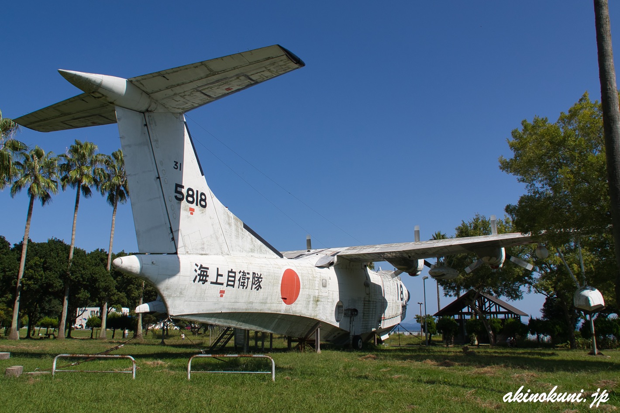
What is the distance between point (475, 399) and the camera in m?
7.72

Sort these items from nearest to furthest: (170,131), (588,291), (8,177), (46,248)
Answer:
(170,131), (588,291), (8,177), (46,248)

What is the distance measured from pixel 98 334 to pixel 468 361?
39076 millimetres

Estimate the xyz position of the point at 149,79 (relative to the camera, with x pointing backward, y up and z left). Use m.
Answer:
(-10.12, 3.10, 3.91)

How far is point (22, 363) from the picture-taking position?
38.7 ft

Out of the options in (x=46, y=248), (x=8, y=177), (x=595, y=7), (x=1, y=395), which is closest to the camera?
(x=1, y=395)

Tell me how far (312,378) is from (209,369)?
295 cm

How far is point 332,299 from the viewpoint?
17.9m

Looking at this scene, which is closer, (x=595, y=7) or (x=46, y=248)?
(x=595, y=7)

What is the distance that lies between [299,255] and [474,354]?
30.0 feet

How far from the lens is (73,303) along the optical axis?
35094mm

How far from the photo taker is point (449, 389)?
870 cm

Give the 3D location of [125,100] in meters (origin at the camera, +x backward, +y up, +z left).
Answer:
(-10.21, 2.61, 4.54)

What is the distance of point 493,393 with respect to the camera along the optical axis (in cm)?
827

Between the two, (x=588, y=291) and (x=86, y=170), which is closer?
(x=588, y=291)

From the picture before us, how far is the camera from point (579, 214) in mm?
14016

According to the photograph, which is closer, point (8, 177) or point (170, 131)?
point (170, 131)

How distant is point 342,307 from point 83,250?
2930 centimetres

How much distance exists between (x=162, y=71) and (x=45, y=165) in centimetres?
2492

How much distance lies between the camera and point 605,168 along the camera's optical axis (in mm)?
13539

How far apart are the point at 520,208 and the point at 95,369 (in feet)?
50.4

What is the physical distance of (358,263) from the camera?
20.2 meters

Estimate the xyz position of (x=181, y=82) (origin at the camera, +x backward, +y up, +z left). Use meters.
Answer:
(-9.70, 2.91, 3.01)
